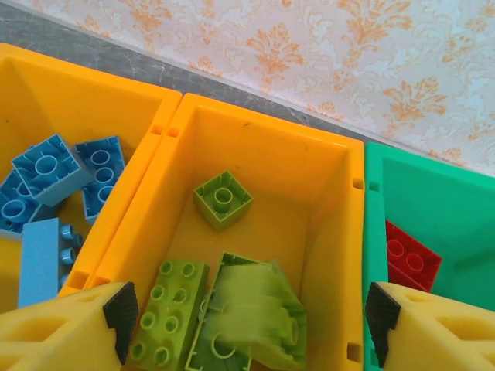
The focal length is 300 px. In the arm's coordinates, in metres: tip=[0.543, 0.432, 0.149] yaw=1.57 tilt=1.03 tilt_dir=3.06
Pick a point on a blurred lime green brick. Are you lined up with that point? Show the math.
Blurred lime green brick: pixel (251, 313)
Going straight down, the gripper lands at: (233, 328)
Error right in the image ≈ 0.009 m
Error up in the image ≈ 0.008 m
Image right, in the arm's axes = (cos(yaw), sin(yaw)) = (cos(1.57), sin(1.57)) = (0.001, 1.000)
Image up, in the arm's axes = (-sin(yaw), cos(yaw)) = (-1.000, 0.001)
Move = error right · image right + error up · image up = 0.009 · (0.001, 1.000) + 0.008 · (-1.000, 0.001) = (-0.008, 0.009) m
Target = tip + move = (0.543, 0.432) + (-0.008, 0.009) = (0.535, 0.441) m
Length of the move = √((-0.008)² + 0.009²) = 0.012 m
Lined up (within 0.02 m)? 0.012 < 0.02, so yes
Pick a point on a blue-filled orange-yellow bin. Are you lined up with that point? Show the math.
Blue-filled orange-yellow bin: pixel (46, 86)
Going straight down, the gripper lands at: (233, 328)
Error right in the image ≈ -0.130 m
Error up in the image ≈ 0.140 m
Image right, in the arm's axes = (cos(yaw), sin(yaw)) = (cos(1.57), sin(1.57)) = (0.001, 1.000)
Image up, in the arm's axes = (-sin(yaw), cos(yaw)) = (-1.000, 0.001)
Move = error right · image right + error up · image up = -0.130 · (0.001, 1.000) + 0.140 · (-1.000, 0.001) = (-0.140, -0.130) m
Target = tip + move = (0.543, 0.432) + (-0.140, -0.130) = (0.403, 0.302) m
Length of the move = √((-0.140)² + (-0.130)²) = 0.191 m
Lined up (within 0.02 m)? 0.191 ≥ 0.02, so no
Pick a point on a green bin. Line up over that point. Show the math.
Green bin: pixel (433, 201)
Going straight down, the gripper lands at: (233, 328)
Error right in the image ≈ 0.136 m
Error up in the image ≈ 0.081 m
Image right, in the arm's axes = (cos(yaw), sin(yaw)) = (cos(1.57), sin(1.57)) = (0.001, 1.000)
Image up, in the arm's axes = (-sin(yaw), cos(yaw)) = (-1.000, 0.001)
Move = error right · image right + error up · image up = 0.136 · (0.001, 1.000) + 0.081 · (-1.000, 0.001) = (-0.081, 0.136) m
Target = tip + move = (0.543, 0.432) + (-0.081, 0.136) = (0.462, 0.568) m
Length of the move = √((-0.081)² + 0.136²) = 0.158 m
Lined up before moving (within 0.02 m)? 0.158 ≥ 0.02, so no
